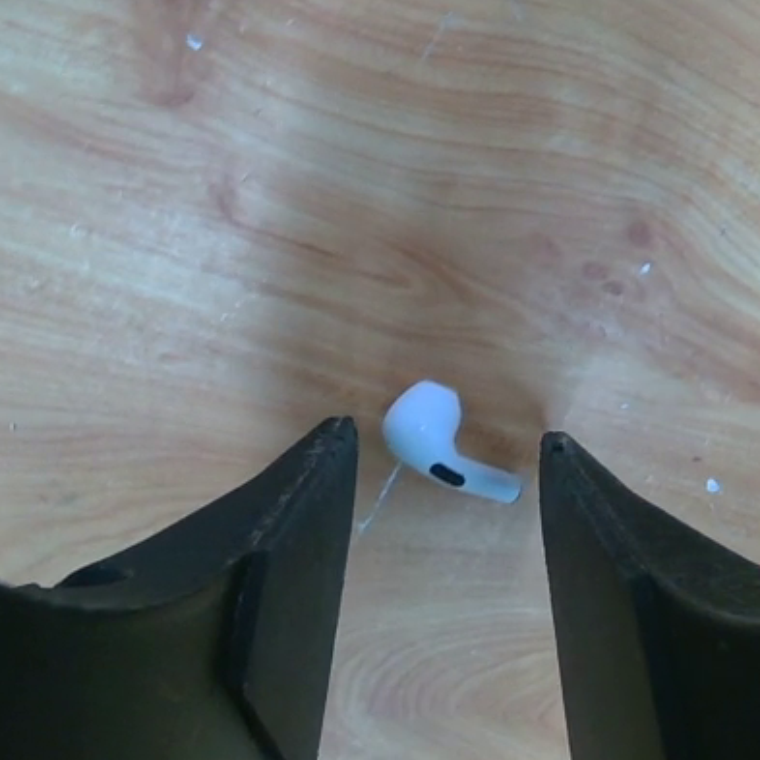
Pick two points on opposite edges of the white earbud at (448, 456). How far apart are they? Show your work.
True size: about 2.6 cm
Edges: (402, 394), (477, 494)
Size in the image = sqrt((477 - 402)^2 + (494 - 394)^2) = 125 px
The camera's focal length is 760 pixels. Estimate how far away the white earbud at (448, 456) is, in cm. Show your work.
Distance = focal length * true size / size in the image = 760 * 2.6 / 125 = 15.8 cm
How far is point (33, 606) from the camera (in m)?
0.041
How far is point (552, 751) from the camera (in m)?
0.179
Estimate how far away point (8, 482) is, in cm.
14.8
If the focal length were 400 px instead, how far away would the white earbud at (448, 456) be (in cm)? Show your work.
Distance = focal length * true size / size in the image = 400 * 2.6 / 125 = 8.3 cm
